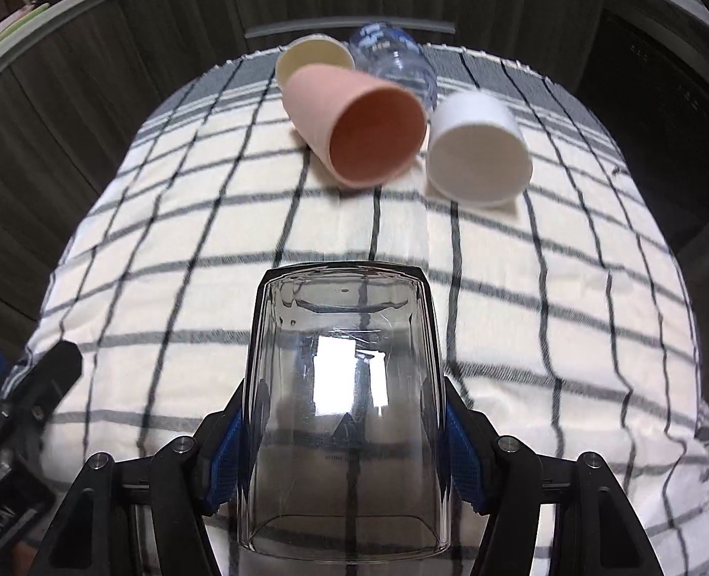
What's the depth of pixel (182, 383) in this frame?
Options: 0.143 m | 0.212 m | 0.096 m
0.143 m
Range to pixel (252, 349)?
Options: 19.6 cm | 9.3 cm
9.3 cm
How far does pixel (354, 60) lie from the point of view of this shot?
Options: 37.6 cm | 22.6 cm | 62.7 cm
22.6 cm
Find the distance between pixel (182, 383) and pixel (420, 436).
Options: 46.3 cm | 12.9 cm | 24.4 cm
12.9 cm
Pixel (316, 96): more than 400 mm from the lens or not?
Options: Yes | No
No
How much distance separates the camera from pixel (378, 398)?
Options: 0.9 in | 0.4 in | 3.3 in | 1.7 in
3.3 in
